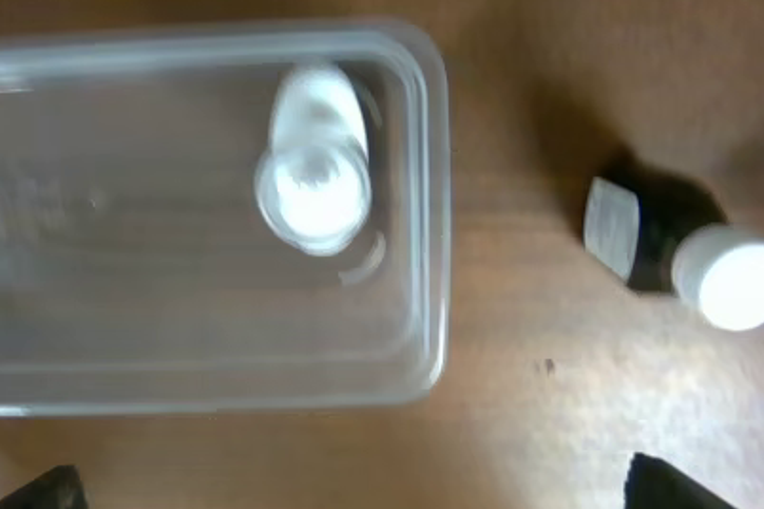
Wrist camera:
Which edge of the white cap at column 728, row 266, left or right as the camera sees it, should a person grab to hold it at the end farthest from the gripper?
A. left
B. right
B. right
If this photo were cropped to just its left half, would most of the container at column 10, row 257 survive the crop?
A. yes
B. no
A. yes
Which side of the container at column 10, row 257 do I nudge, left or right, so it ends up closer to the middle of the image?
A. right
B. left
B. left
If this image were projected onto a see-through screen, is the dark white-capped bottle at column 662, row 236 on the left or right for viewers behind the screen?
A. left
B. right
A. left
